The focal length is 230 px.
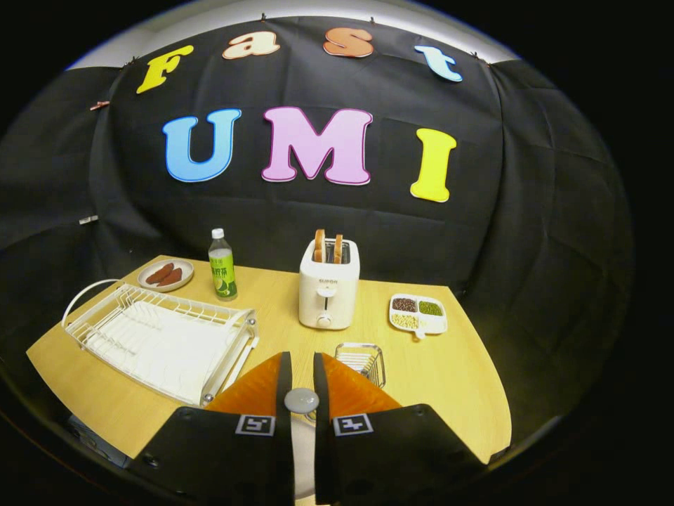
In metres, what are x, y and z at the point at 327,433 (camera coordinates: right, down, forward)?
(0.000, 0.078, 0.061)

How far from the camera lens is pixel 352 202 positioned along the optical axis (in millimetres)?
726

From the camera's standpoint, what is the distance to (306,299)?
0.466 m

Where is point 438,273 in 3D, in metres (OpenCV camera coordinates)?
(0.428, 0.090, 0.896)

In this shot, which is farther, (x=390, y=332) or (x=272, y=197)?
(x=272, y=197)

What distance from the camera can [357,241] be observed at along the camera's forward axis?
31.10 inches

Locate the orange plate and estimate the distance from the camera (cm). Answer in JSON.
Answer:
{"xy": [257, 390], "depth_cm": 8.5}

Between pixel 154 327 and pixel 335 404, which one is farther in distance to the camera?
pixel 154 327

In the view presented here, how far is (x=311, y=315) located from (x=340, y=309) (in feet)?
0.214

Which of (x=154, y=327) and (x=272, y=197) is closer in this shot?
(x=154, y=327)

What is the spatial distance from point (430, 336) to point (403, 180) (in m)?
0.541

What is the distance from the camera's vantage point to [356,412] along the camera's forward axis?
72mm

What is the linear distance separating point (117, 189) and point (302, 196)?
825 millimetres

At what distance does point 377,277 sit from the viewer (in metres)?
0.867

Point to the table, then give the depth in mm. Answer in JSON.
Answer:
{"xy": [446, 365], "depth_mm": 396}

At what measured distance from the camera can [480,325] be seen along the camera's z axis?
0.818m

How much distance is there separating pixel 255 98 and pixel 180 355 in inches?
33.19

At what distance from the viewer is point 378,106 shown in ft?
1.925

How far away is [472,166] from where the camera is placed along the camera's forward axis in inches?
27.45
